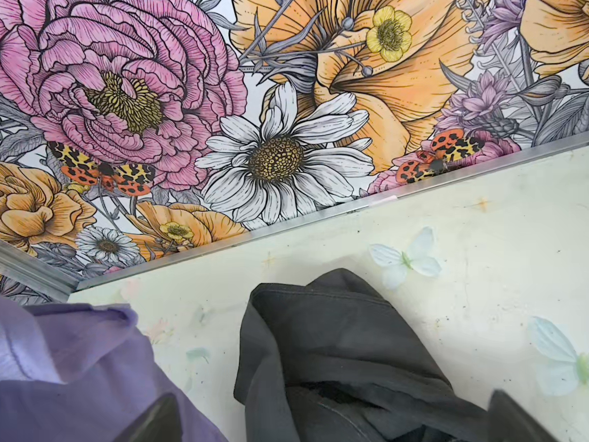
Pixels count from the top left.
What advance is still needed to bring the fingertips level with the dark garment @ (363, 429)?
150 millimetres
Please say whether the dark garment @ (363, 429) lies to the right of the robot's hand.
Yep
